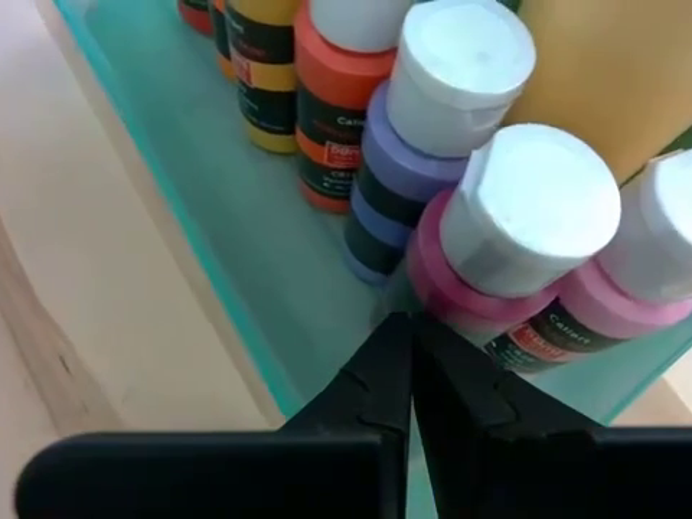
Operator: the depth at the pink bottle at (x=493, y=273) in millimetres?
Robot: 83 millimetres
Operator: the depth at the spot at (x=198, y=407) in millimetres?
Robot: 151 millimetres
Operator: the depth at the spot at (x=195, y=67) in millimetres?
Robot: 203 millimetres
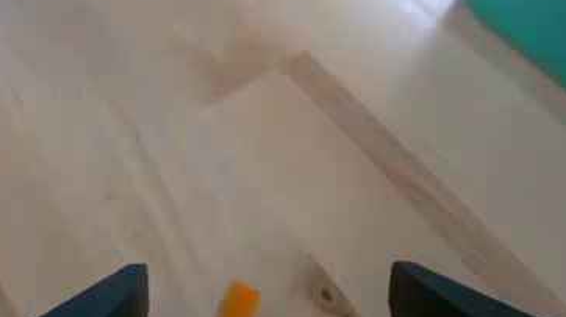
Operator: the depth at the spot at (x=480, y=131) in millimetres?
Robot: 161 millimetres
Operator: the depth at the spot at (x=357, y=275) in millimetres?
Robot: 135 millimetres
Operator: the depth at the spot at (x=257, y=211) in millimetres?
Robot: 142 millimetres
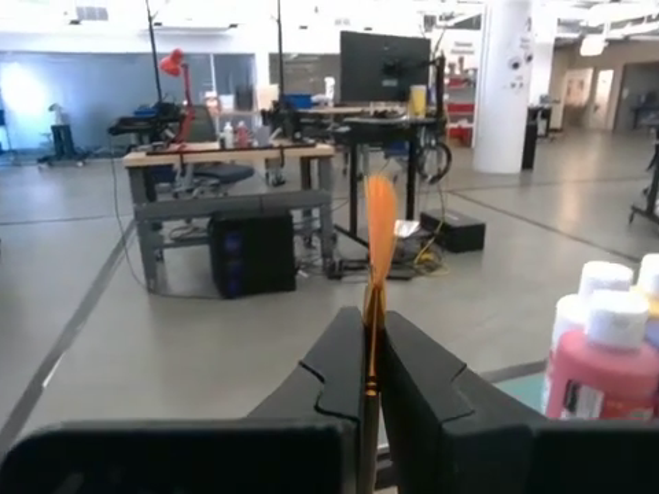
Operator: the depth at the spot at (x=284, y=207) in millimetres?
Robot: 2626 millimetres
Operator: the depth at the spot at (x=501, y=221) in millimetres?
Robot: 3914 millimetres
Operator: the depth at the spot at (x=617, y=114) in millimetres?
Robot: 5913 millimetres
